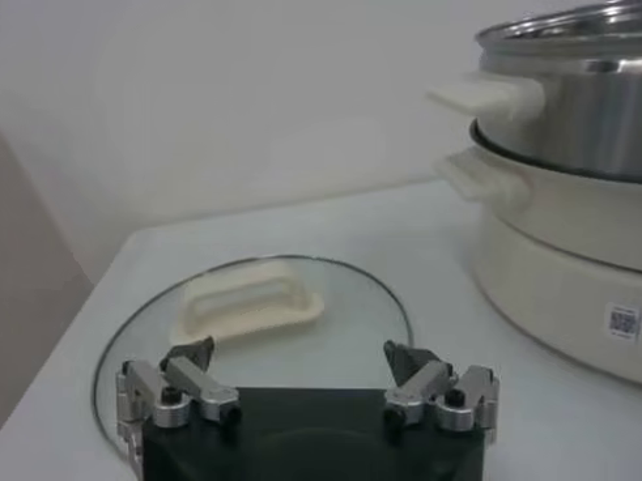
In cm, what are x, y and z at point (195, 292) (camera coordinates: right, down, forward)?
(-10.2, 4.2, 34.0)

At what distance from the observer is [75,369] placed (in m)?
0.381

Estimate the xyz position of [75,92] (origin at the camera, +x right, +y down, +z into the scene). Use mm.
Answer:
(-339, -204, 563)

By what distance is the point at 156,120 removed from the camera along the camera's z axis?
58.9 cm

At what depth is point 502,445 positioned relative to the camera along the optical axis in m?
0.275

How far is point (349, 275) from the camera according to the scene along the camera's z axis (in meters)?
0.460

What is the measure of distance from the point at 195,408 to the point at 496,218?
27.8 cm

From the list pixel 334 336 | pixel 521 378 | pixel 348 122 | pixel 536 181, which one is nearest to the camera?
pixel 536 181

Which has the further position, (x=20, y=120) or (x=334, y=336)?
(x=20, y=120)

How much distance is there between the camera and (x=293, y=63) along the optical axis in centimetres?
57.0

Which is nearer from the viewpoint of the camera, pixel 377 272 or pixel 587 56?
pixel 587 56

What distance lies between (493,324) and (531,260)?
0.078 meters

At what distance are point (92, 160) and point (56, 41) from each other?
161mm

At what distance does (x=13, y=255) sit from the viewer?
66.6 centimetres

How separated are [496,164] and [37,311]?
770 millimetres

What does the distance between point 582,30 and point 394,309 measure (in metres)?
0.296

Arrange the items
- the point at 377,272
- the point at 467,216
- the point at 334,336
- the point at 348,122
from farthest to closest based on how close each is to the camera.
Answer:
the point at 348,122 > the point at 467,216 > the point at 377,272 > the point at 334,336

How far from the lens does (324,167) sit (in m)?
0.637

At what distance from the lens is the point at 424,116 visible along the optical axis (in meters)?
0.615

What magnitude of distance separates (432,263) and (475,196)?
17.2 centimetres

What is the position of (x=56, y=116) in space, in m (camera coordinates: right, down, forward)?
(-0.373, -0.175, 0.575)

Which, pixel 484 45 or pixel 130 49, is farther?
pixel 130 49

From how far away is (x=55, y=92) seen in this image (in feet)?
1.839
